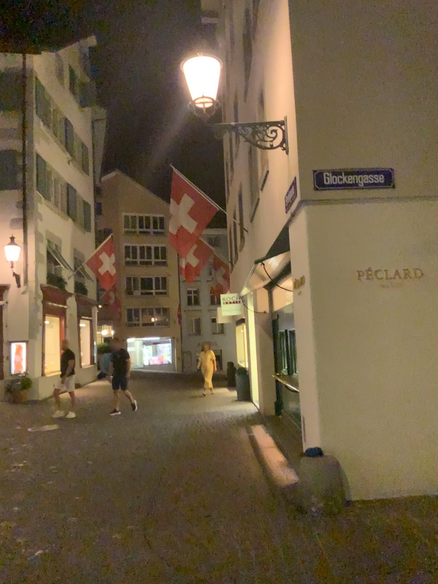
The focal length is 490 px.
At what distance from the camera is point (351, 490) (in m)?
4.93

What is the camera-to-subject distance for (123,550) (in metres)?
3.89

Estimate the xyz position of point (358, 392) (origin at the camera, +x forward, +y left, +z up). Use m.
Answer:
(4.81, -1.38, -1.05)

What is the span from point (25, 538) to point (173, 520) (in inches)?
48.5

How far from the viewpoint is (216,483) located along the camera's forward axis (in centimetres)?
497

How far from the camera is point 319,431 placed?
497 cm

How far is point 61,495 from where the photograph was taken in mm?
4828

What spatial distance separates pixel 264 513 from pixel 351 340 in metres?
1.82

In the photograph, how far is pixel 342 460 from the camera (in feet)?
16.1

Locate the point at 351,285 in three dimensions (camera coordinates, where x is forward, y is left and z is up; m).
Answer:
(4.92, -1.35, 0.00)

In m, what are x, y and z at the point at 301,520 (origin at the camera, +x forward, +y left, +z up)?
(4.18, -0.71, -2.01)

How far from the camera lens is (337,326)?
4.89 meters

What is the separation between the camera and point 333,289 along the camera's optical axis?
195 inches

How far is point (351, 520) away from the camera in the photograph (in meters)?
4.15
